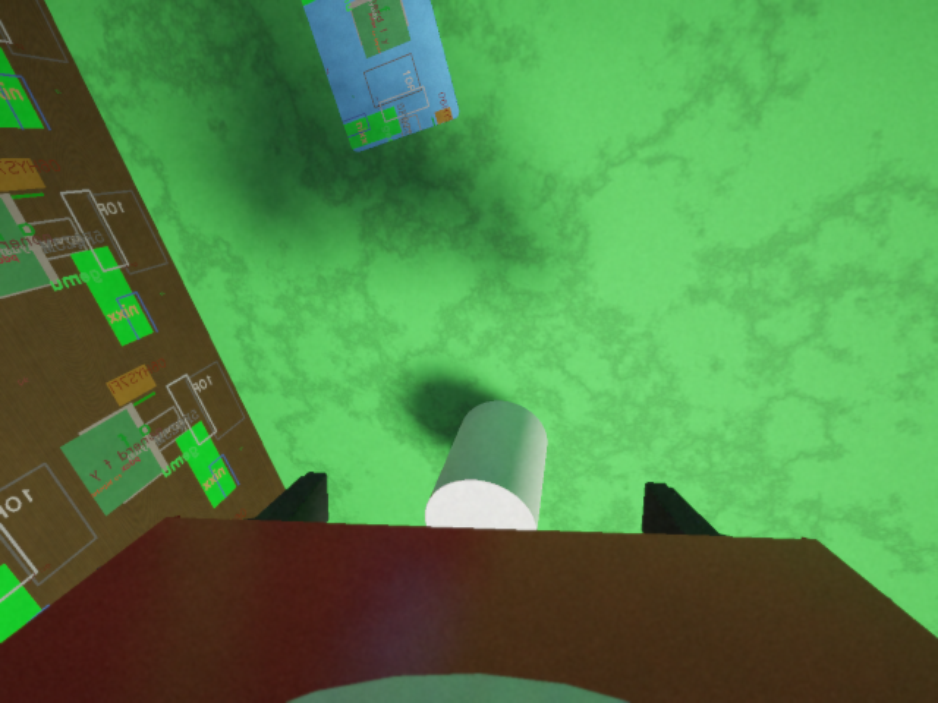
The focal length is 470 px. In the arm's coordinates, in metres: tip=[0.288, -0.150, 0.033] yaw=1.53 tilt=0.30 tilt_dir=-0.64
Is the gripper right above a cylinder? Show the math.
Cylinder: pixel (491, 470)
Where the gripper would land: (527, 344)
Error right in the picture ~ -0.007 m
Error up in the picture ~ -0.034 m
Picture right, in the arm's axes = (cos(yaw), sin(yaw)) = (cos(1.53), sin(1.53)) = (0.041, 0.999)
Picture up, in the arm's axes = (-sin(yaw), cos(yaw)) = (-0.999, 0.041)
Move = error right * picture right + error up * picture up = -0.007 * (0.041, 0.999) + (-0.034) * (-0.999, 0.041) = (0.034, -0.008) m
New position = tip + move = (0.288, -0.150) + (0.034, -0.008) = (0.322, -0.158) m
Distance to move = sqrt(0.034**2 + (-0.008)**2) = 0.035 m
Lined up (within 0.02 m)? 0.035 >= 0.02, so no
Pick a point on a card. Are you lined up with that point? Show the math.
Card: pixel (383, 66)
Where the gripper would land: (527, 344)
Error right in the picture ~ -0.068 m
Error up in the picture ~ 0.125 m
Picture right, in the arm's axes = (cos(yaw), sin(yaw)) = (cos(1.53), sin(1.53)) = (0.041, 0.999)
Picture up, in the arm's axes = (-sin(yaw), cos(yaw)) = (-0.999, 0.041)
Move = error right * picture right + error up * picture up = -0.068 * (0.041, 0.999) + 0.125 * (-0.999, 0.041) = (-0.128, -0.063) m
New position = tip + move = (0.288, -0.150) + (-0.128, -0.063) = (0.160, -0.213) m
Distance to move = sqrt((-0.128)**2 + (-0.063)**2) = 0.143 m
Lined up (within 0.02 m)? 0.143 >= 0.02, so no
